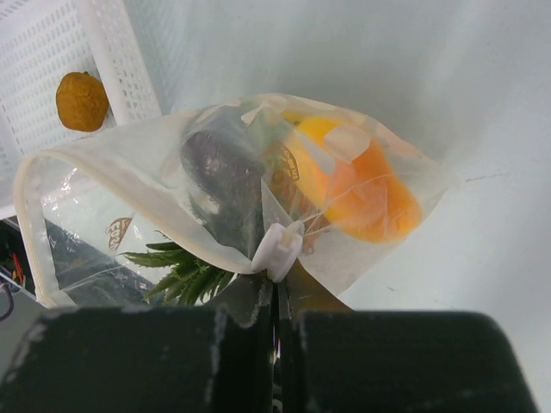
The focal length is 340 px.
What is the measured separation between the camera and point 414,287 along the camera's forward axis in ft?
1.17

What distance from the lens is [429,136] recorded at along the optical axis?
31.3 cm

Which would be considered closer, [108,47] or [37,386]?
[37,386]

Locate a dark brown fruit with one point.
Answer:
(219, 176)

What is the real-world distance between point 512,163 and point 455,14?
0.14m

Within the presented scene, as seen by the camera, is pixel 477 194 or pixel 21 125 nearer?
pixel 477 194

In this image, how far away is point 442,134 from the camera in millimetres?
308

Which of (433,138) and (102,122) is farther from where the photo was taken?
(102,122)

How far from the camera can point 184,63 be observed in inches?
14.82

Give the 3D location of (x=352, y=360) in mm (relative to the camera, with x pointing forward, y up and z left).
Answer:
(31, -15, -7)

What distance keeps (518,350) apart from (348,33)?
0.36m

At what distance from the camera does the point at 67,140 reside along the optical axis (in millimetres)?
458

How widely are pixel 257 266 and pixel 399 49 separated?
0.907 ft

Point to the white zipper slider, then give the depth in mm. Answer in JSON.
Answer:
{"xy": [277, 248], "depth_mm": 115}

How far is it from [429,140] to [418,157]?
2.3cm

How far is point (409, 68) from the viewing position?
30.4 cm

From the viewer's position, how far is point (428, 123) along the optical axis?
310 mm

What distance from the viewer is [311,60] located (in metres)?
0.33

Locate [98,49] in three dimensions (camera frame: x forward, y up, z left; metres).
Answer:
(0.293, 0.135, 0.155)
